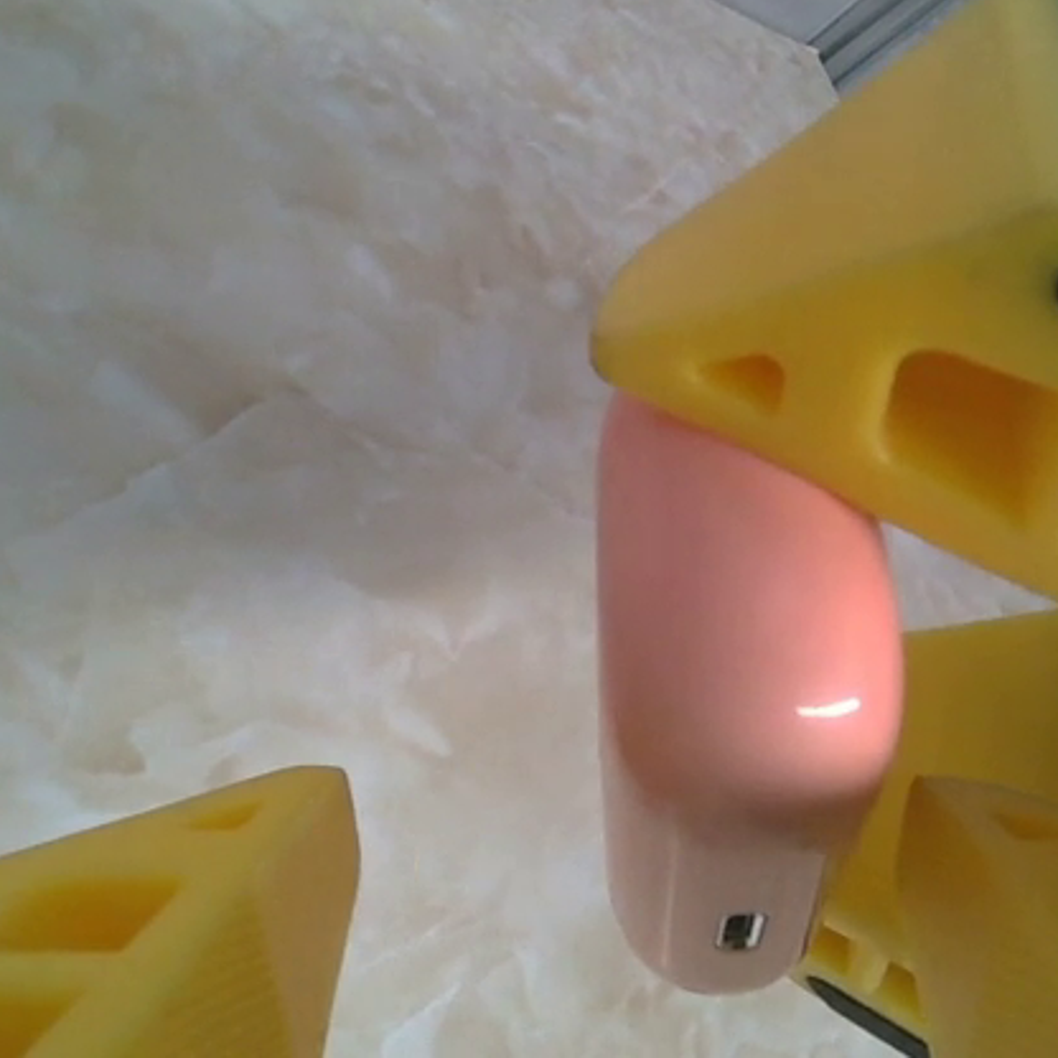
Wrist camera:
Hey, how wide's the salmon-pink charging case?
19 millimeters
the depth at the salmon-pink charging case?
A: 61 millimeters
B: 31 millimeters
A
